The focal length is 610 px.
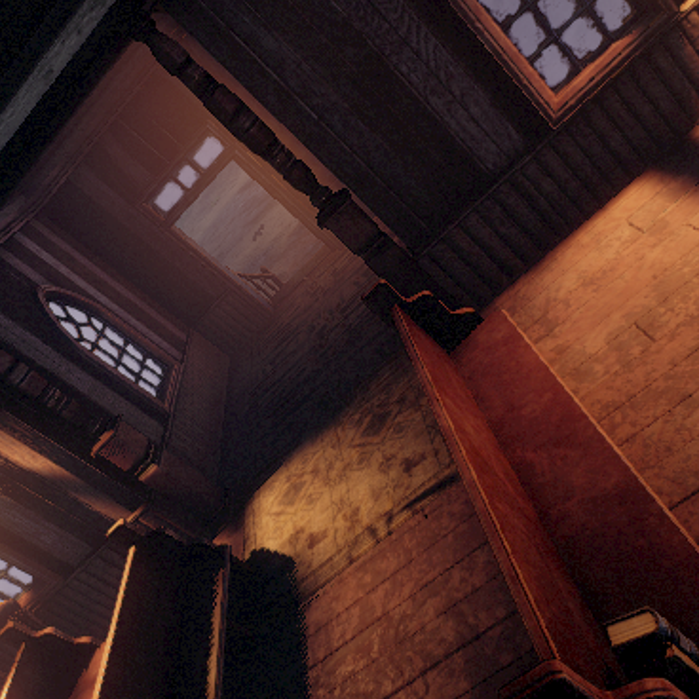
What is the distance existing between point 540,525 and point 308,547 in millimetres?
2660

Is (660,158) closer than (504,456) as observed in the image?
No

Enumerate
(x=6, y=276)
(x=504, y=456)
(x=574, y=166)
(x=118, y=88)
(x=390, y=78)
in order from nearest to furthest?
(x=504, y=456)
(x=390, y=78)
(x=574, y=166)
(x=6, y=276)
(x=118, y=88)

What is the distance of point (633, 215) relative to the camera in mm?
5044

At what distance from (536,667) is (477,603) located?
2044 millimetres

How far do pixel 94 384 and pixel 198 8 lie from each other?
14.7 ft

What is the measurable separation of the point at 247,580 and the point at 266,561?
0.27m

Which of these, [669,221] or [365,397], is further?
[365,397]

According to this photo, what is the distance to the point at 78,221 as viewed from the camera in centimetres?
877

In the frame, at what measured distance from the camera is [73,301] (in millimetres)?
7707

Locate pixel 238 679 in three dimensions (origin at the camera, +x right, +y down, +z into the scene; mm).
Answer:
(-922, 2624, 5077)

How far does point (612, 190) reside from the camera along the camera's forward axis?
5348 millimetres

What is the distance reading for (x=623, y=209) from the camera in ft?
17.0

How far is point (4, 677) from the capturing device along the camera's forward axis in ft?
22.5

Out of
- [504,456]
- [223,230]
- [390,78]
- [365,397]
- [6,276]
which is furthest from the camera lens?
[223,230]

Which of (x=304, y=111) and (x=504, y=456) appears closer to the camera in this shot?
(x=504, y=456)

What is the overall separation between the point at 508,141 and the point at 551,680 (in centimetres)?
419

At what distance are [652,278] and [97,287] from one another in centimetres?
705

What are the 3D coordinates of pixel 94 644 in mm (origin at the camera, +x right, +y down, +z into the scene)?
(-2502, 2837, 5954)

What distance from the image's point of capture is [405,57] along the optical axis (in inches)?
181

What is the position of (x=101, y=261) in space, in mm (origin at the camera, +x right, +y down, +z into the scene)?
(-3893, -1399, 9086)

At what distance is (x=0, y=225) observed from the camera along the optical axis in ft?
24.5

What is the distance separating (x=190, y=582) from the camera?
5.47 meters
